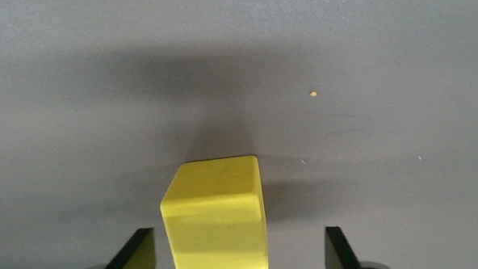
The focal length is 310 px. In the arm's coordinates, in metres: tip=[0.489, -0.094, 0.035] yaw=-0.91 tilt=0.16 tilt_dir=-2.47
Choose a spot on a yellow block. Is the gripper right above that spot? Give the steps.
Yellow block: pixel (216, 217)
Spot straight below the gripper: (239, 235)
Offset right in the image: about -0.011 m
Offset up in the image: about 0.016 m
Image right, in the arm's axes = (cos(yaw), sin(yaw)) = (cos(-0.91), sin(-0.91)) = (0.614, -0.790)
Image up, in the arm's axes = (-sin(yaw), cos(yaw)) = (0.790, 0.614)
Move = offset right * image right + offset up * image up = -0.011 * (0.614, -0.790) + 0.016 * (0.790, 0.614) = (0.006, 0.019) m
Goal = tip + move = (0.489, -0.094) + (0.006, 0.019) = (0.495, -0.075) m
Length of the move = sqrt(0.006^2 + 0.019^2) = 0.01992 m
Lined up (within 0.02 m)? 0.01992 < 0.02, so yes
